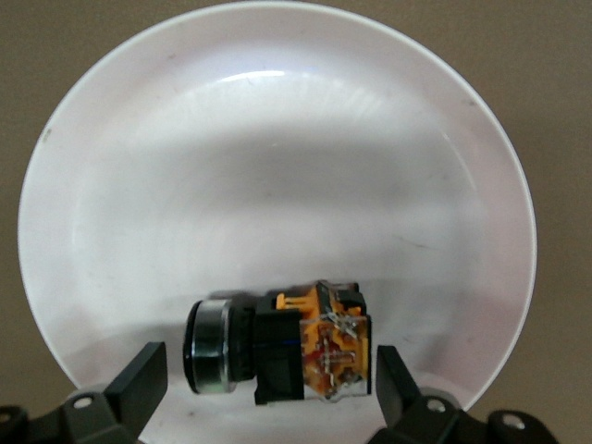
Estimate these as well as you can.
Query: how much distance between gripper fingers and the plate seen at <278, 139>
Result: 9.6 centimetres.
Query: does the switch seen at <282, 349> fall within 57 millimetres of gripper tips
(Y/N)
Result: Y.
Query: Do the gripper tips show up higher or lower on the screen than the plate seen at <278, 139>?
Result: Lower.
